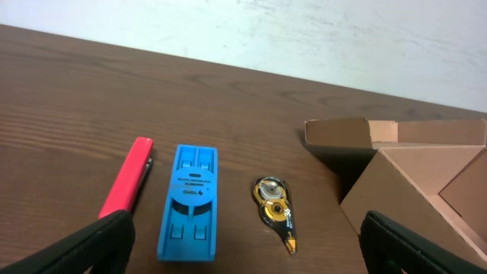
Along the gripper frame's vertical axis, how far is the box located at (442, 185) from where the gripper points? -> down by 151 mm
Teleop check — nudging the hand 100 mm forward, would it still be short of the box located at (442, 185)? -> yes
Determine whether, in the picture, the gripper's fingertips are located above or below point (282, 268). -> above
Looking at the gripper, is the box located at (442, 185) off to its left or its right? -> right
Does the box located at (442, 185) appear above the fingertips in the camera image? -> yes
